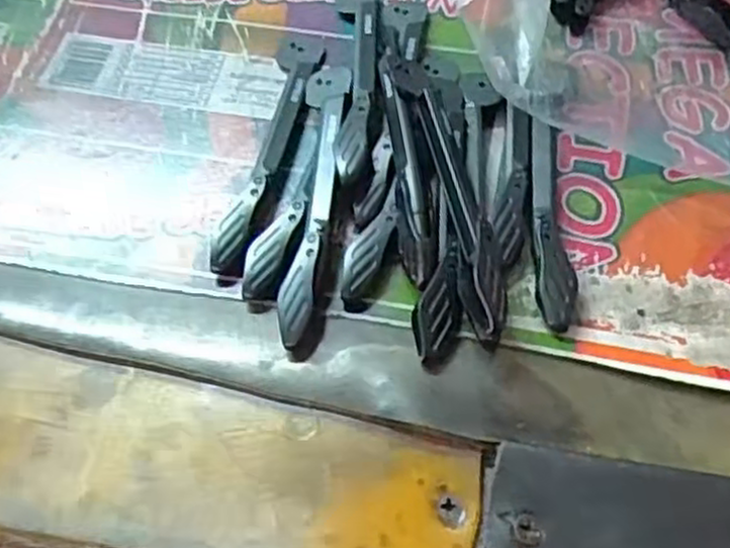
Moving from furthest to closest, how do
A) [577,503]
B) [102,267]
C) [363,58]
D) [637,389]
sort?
[363,58] > [102,267] > [637,389] > [577,503]

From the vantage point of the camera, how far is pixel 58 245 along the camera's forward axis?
0.846 feet

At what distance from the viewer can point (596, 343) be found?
0.230 meters

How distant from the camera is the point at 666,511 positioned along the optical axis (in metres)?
0.199

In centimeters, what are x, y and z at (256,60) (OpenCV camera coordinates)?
(-4.2, -8.2, 29.9)

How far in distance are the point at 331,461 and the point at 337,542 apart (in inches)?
0.84

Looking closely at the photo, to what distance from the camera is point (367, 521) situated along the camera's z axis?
210 mm

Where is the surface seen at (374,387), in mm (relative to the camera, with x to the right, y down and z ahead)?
(3, 33, 223)

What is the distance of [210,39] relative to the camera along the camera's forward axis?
1.005 ft

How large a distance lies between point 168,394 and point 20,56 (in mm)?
163

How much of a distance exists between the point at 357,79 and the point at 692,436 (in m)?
0.158

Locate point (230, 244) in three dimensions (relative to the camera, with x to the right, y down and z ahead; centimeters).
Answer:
(-4.2, -0.9, 24.4)

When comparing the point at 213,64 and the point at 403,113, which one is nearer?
the point at 403,113

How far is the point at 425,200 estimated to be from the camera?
0.242 m

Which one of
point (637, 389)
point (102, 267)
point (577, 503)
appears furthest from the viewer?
point (102, 267)

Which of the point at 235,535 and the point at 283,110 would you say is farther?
the point at 283,110

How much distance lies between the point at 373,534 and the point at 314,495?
0.019 metres

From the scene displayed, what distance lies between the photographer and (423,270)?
0.232 meters

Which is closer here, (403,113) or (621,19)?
(403,113)

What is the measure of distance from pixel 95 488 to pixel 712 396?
17.5 centimetres

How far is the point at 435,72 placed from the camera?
28.7 centimetres

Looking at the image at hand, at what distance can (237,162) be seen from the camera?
0.272m

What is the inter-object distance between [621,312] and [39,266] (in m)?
0.184
